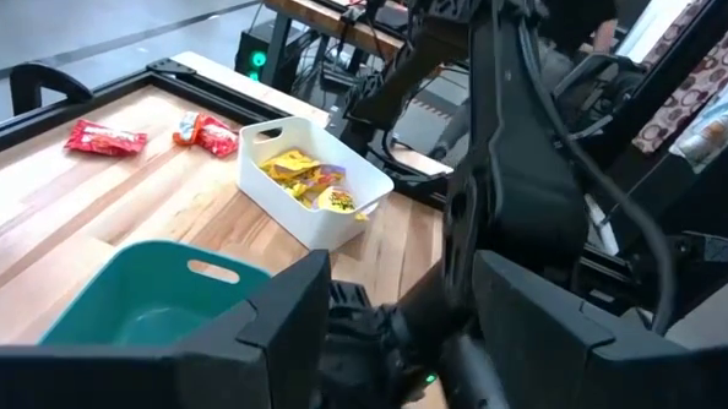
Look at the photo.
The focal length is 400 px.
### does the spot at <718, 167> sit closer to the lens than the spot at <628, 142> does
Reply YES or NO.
NO

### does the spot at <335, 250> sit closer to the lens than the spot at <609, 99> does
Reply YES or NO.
YES

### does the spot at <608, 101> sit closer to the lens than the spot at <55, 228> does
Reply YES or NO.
NO

